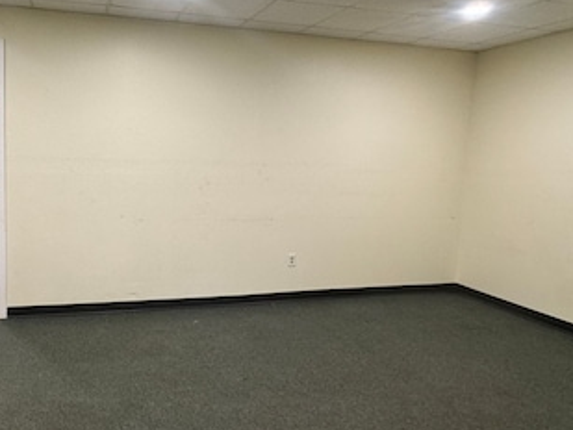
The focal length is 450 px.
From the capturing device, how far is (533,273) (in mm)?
4699

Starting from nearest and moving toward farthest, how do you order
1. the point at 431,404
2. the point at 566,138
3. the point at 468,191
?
the point at 431,404, the point at 566,138, the point at 468,191

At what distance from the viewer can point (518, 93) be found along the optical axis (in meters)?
4.76

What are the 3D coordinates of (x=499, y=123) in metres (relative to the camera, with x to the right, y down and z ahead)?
(1.99, -0.92, 4.95)

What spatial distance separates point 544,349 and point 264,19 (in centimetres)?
340

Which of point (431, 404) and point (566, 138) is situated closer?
point (431, 404)

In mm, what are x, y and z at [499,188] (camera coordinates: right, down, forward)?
(1997, -282, 4982)

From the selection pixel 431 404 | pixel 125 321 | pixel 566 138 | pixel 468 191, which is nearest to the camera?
pixel 431 404

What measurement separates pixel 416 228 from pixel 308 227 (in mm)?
1282

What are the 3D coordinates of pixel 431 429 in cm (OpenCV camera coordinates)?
(71, 113, 264)

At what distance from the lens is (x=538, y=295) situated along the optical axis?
4663 millimetres

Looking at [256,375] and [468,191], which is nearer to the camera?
[256,375]

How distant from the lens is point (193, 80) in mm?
3843

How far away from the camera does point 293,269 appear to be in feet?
15.0

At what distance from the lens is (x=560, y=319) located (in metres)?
4.49

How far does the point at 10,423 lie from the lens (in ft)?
6.92

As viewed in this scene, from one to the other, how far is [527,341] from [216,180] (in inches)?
112

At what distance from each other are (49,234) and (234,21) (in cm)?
240

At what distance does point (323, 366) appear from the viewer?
324 centimetres

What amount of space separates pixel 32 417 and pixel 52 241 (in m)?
1.67

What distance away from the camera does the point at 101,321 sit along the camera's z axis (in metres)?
3.52

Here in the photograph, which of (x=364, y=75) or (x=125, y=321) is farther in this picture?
(x=364, y=75)

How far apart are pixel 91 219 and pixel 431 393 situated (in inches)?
110
